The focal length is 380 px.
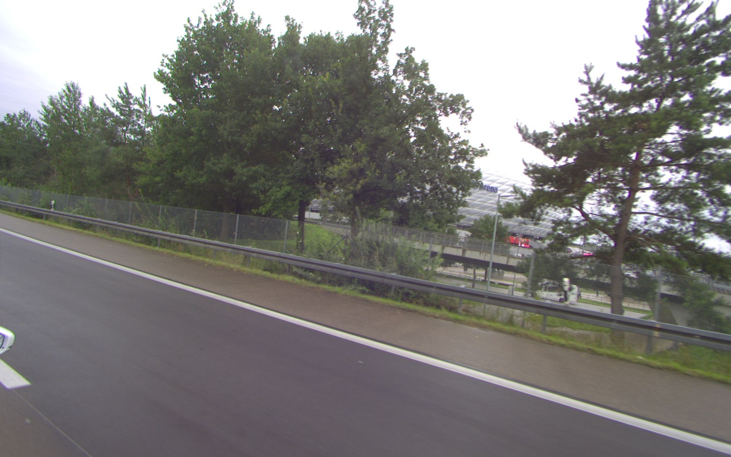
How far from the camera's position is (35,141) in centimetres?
4278

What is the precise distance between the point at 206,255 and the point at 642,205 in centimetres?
1587

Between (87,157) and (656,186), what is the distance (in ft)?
104

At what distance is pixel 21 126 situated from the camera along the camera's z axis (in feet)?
149

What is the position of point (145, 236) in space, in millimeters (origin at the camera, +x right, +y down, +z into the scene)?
(-10519, -103, 17803)

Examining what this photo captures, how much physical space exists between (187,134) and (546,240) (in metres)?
17.7

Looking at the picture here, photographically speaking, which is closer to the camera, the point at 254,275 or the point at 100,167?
the point at 254,275

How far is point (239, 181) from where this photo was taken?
1841 centimetres

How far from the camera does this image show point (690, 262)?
39.0 feet

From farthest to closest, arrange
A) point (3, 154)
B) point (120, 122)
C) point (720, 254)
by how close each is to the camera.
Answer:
point (3, 154), point (120, 122), point (720, 254)

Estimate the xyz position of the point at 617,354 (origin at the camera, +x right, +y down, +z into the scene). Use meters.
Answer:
(4.91, 2.18, 7.37)

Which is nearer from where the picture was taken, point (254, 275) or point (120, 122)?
point (254, 275)

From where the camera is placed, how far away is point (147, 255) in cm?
1375

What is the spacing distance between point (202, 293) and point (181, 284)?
1.06 metres

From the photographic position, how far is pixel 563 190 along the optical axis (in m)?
12.7

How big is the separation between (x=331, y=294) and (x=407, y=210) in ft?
19.9

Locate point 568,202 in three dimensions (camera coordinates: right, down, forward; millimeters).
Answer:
(6023, -1046, 11214)

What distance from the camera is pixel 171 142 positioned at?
19.3m

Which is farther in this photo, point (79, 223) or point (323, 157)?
point (79, 223)

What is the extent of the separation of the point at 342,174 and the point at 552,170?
22.9 feet

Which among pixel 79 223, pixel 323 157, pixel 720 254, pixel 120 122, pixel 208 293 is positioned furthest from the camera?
pixel 120 122

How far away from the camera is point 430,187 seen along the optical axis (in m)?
16.1

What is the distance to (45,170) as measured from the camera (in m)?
43.2
